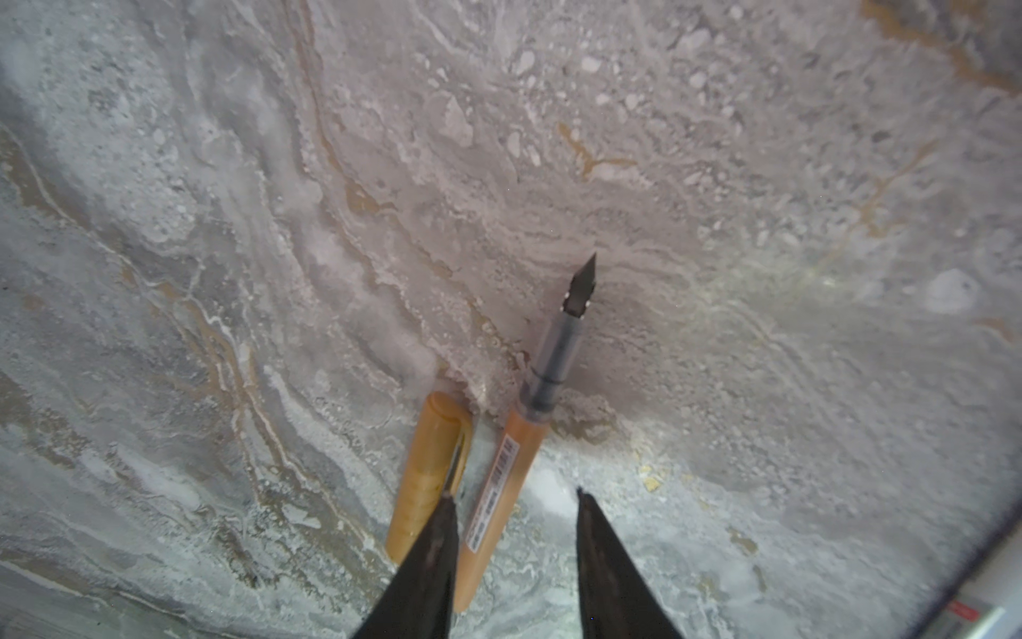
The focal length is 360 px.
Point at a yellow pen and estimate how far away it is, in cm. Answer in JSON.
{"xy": [527, 427], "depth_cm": 9.9}
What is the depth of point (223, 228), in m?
0.110
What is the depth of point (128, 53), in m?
0.100
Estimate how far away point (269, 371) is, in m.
0.122
